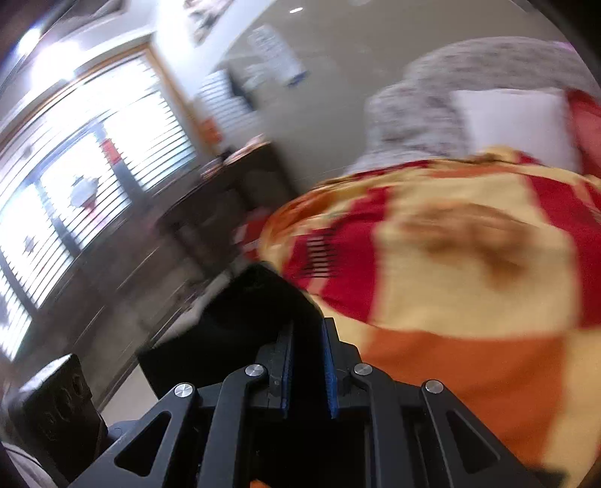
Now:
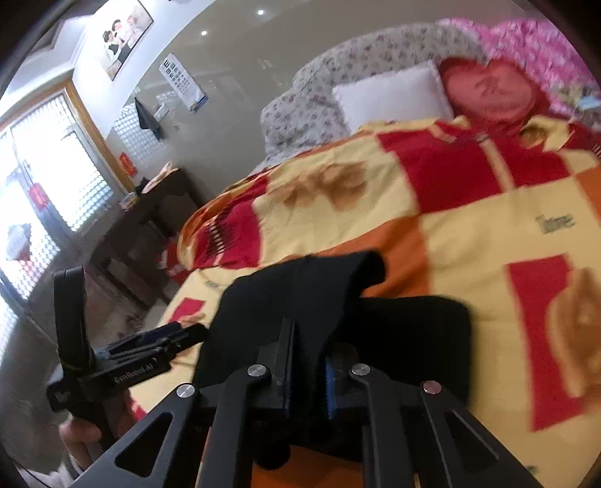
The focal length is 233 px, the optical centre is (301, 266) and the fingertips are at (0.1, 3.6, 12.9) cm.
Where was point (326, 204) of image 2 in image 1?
[476, 272]
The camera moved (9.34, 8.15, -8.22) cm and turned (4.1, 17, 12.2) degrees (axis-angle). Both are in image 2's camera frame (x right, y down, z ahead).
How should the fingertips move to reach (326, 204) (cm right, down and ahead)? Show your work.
Match in image 1: (476, 272)
Lens distortion: too large to triangulate
Depth ≈ 32.8 cm
Right of the camera ≈ 3.6 cm
Down from the camera ≈ -9.0 cm
Offset = (right, down, depth) - fingertips = (3.6, -9.0, 32.8) - (0.1, 3.6, 12.9) = (3.5, -12.6, 19.9) cm
Would the fingertips close on that exact spot? no
